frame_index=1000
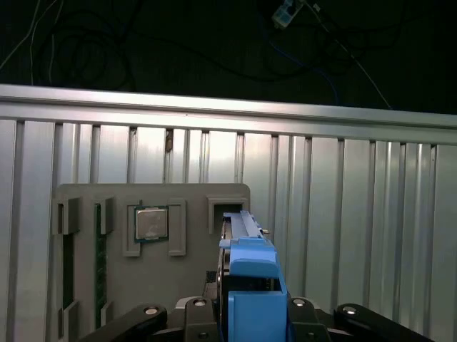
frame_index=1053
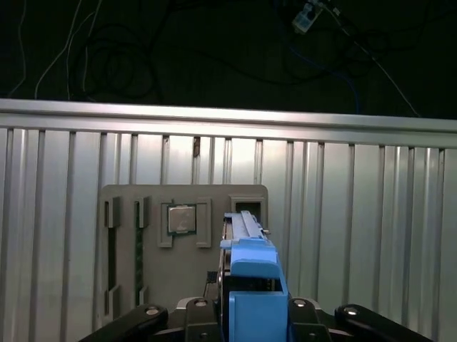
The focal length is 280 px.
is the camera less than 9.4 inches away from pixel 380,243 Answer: no
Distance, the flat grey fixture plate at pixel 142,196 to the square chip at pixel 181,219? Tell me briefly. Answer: Roughly 2.1 inches in a straight line.
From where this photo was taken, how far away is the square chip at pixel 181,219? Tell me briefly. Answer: The camera is 13.5 inches from the square chip at pixel 181,219.
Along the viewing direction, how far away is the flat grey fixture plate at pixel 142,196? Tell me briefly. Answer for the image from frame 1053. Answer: Approximately 13.2 inches.
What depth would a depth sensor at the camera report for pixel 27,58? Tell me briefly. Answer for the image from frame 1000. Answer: Approximately 43.9 inches.
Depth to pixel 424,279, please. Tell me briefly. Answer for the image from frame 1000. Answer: Close to 13.5 inches.
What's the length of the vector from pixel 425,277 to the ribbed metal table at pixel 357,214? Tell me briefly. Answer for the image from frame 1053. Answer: It's about 4.8 inches.
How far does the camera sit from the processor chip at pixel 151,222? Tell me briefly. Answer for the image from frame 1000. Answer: It's 11.7 inches away.
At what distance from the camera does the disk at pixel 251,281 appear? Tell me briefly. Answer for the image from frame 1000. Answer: Somewhere near 4.5 inches.
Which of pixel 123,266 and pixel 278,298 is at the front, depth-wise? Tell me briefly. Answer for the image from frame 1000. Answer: That's pixel 278,298.
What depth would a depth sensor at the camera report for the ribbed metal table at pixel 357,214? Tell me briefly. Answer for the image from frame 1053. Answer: Estimated at 14.4 inches.
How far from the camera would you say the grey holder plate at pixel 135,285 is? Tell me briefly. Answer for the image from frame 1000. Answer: That's 12.0 inches.
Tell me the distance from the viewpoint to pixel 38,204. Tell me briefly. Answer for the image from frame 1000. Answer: I'd estimate 12.0 inches.
